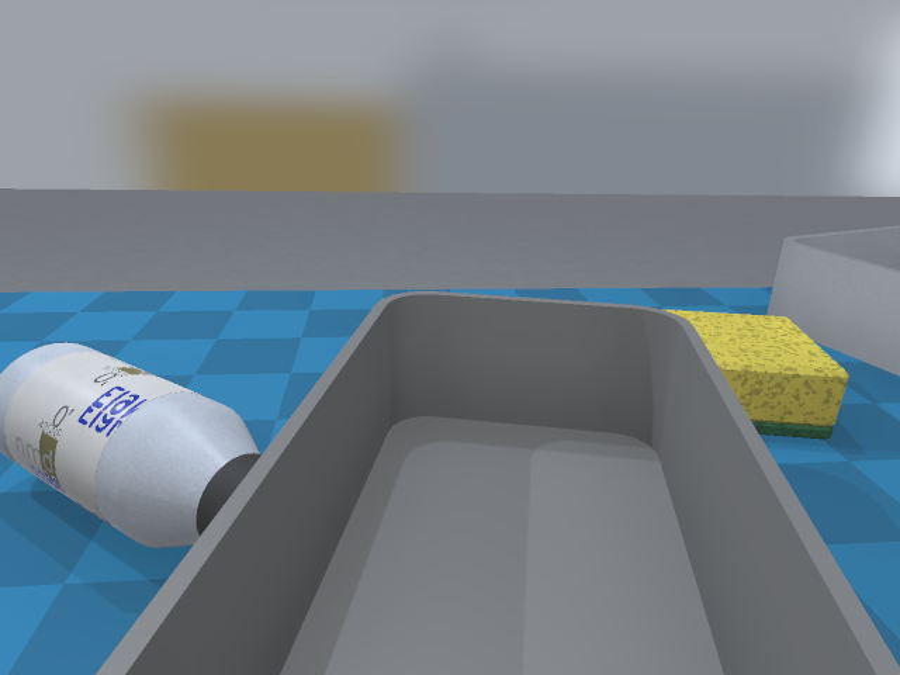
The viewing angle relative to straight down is 68°.
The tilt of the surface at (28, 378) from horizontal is 33°.
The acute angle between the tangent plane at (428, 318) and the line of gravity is 0°.
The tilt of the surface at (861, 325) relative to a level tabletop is 90°.
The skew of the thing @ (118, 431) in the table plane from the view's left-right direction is 33°.
